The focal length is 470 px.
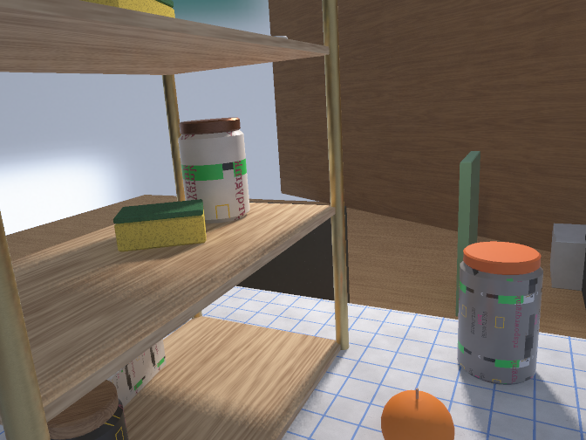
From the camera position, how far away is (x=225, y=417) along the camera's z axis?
0.513 metres

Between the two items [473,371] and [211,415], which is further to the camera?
[473,371]

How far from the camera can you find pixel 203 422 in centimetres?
50.6

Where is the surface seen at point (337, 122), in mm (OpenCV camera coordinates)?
(54, -120, 582)

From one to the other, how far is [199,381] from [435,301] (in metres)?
2.338

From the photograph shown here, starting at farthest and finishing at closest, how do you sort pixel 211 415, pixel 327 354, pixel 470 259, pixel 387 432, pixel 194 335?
pixel 194 335 → pixel 327 354 → pixel 470 259 → pixel 211 415 → pixel 387 432

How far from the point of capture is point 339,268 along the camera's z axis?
629 millimetres

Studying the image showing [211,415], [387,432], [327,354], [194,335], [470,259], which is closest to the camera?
[387,432]

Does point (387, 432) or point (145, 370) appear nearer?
point (387, 432)

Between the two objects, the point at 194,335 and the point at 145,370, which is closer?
the point at 145,370

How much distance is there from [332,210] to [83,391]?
40.5 centimetres

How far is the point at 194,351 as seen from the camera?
655 mm

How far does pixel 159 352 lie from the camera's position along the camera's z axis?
1.989 ft

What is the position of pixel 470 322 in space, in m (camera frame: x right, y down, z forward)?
(0.209, 0.121, 0.569)

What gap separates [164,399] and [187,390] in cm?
3.0

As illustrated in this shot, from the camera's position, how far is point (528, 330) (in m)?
0.548

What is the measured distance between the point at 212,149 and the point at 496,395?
16.95 inches

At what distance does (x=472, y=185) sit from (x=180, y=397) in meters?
2.139

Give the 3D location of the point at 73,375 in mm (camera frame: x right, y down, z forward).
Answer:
(-122, 86, 250)

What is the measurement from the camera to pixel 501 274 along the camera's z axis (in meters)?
0.536

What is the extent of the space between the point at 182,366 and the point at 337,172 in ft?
1.081

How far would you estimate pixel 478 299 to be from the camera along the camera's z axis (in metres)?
0.553

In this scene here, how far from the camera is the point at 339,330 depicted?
653mm
